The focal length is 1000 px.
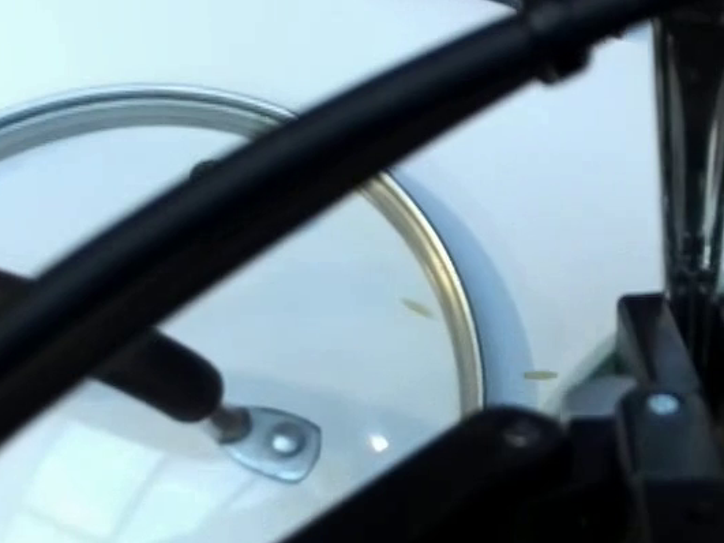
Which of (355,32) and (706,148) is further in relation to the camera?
(355,32)

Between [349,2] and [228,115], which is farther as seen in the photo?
[349,2]

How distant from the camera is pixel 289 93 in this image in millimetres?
281

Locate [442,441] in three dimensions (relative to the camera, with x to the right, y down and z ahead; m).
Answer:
(0.010, 0.020, 0.120)

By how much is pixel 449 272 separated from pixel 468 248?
0.047ft

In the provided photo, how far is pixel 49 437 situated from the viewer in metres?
0.24

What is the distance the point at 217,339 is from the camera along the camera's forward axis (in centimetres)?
25.1

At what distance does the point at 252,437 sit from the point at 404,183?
0.285ft

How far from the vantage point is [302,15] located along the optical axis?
0.955 feet

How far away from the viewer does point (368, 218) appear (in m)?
0.26

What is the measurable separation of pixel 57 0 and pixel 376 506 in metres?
0.23

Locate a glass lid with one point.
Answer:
(172, 379)

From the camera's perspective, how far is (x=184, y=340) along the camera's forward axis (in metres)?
0.25

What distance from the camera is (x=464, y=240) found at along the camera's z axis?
260mm

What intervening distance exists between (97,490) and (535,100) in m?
0.15

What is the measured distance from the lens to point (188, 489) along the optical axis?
237 millimetres

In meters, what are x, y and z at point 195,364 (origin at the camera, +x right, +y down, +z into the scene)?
(-0.030, 0.017, 0.189)

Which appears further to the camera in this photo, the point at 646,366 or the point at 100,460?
the point at 100,460
